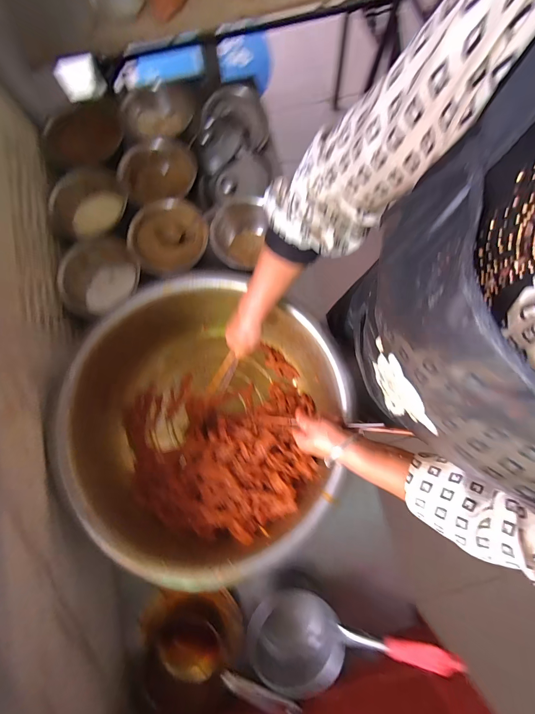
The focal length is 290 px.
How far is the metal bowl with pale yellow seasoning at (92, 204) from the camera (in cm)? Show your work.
Opposite edges: (48, 204), (126, 204)
True size ≈ 19.3 cm
Size in pixels = 126 - 48 = 78 px
Distance = focal length · true size / size in pixels = 290 · 19.3 / 78 = 71.8 cm
